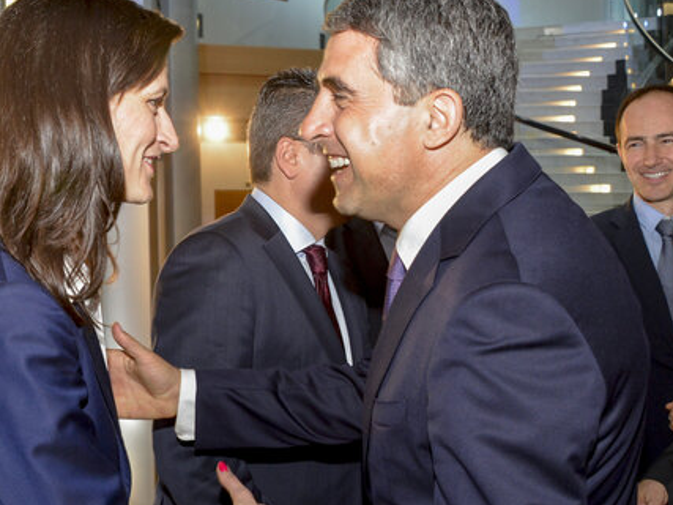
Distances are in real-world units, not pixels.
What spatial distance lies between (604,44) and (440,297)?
12.0 metres

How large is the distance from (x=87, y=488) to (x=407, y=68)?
0.79 meters

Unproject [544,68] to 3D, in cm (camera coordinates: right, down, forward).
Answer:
(259, -228, 1222)

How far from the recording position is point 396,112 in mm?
1520

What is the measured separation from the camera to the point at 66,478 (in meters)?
1.23

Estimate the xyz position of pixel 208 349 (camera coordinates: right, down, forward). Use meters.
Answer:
(-0.33, 0.25, 2.45)

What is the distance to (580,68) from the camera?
12.2 meters

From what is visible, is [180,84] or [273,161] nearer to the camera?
[273,161]

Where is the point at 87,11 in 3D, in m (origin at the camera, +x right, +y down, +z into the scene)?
(-0.39, -0.37, 1.50)

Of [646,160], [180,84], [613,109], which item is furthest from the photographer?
[613,109]

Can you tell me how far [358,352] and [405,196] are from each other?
4.14 ft

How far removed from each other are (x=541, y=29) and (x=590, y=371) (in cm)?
1309

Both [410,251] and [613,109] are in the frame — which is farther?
[613,109]

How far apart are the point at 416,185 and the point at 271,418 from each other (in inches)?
37.4

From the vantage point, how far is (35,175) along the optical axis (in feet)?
4.57

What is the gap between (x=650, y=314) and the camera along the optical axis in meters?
3.49

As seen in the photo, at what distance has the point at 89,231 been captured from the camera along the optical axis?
4.74 feet

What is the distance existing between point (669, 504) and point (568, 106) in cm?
938

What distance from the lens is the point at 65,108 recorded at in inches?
56.2

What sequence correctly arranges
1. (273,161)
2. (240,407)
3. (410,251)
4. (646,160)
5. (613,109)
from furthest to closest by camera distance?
(613,109), (646,160), (273,161), (240,407), (410,251)

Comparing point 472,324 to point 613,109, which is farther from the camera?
point 613,109

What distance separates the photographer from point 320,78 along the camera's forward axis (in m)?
1.63

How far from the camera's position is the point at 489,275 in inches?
50.8
